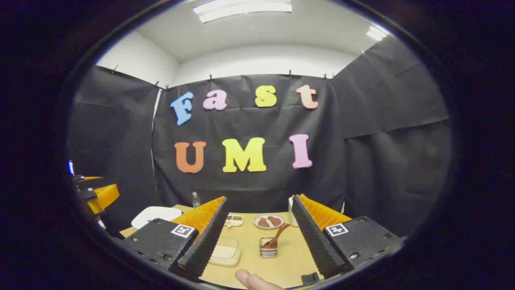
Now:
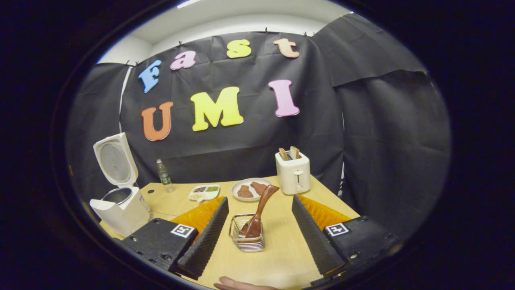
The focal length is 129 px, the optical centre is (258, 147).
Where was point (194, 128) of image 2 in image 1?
[224, 169]
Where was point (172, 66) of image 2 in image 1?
[204, 104]
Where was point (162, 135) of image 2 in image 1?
[194, 169]
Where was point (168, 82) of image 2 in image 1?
[201, 120]
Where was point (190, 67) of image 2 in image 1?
[222, 110]
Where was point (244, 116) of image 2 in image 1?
[266, 165]
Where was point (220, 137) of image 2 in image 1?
[245, 179]
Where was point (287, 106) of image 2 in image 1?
[302, 160]
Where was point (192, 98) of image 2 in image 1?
[223, 142]
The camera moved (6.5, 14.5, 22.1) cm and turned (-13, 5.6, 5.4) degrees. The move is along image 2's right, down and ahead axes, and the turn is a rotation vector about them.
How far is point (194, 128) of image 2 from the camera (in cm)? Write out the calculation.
Match in image 1: (224, 169)
Lens distortion: too large to triangulate
Depth ≈ 78.4 cm
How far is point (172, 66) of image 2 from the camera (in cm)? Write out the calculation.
Match in image 1: (204, 104)
Lens distortion: too large to triangulate
Depth ≈ 65.2 cm
